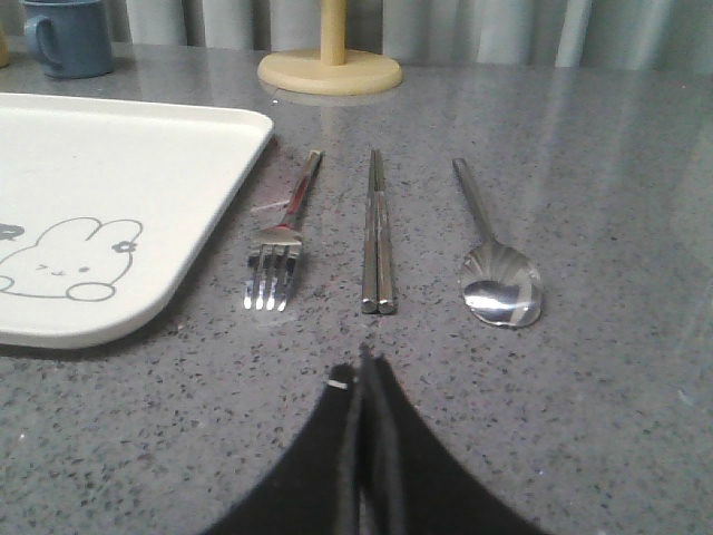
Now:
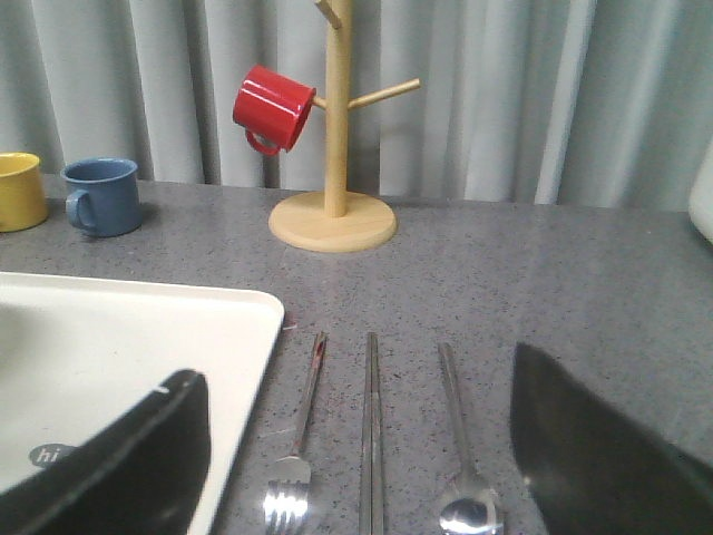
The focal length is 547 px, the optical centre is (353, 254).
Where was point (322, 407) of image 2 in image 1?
[317, 204]
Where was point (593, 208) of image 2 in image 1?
[620, 70]
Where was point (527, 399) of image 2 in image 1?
on the gripper
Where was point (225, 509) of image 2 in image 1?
[198, 280]
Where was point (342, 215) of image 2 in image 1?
[341, 64]
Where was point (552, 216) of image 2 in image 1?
[575, 74]
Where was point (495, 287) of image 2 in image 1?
[515, 121]
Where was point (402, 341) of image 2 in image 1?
[411, 158]
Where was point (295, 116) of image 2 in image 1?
out of view
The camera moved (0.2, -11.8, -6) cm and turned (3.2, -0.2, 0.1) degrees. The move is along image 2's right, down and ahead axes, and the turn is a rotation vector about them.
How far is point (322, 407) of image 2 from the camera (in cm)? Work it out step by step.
Match in image 1: (317, 204)
Lens distortion: small
Without the rotation = (317, 204) rotated by (-3.2, 0.2, -0.1) degrees = (319, 235)
Parallax in y = 235 - 407 = -172 px
Pixels from centre = 235 - 254 = -19 px
Depth = (focal length × move down - pixels from centre × move ahead) / parallax = (547 × (-11.8) - (-19) × (-6)) / (-172) = (-6454.6 - 114) / (-172) = -6568.6 / (-172) = 38.2 cm
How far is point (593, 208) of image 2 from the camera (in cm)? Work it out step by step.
Match in image 1: (620, 70)
Lens distortion: small
Without the rotation = (620, 70) rotated by (-3.2, 0.2, -0.1) degrees = (618, 103)
Parallax in y = 103 - 208 = -105 px
Pixels from centre = 103 - 254 = -151 px
Depth = (focal length × move down - pixels from centre × move ahead) / parallax = (547 × (-11.8) - (-151) × (-6)) / (-105) = (-6454.6 - 906) / (-105) = -7360.6 / (-105) = 70.1 cm
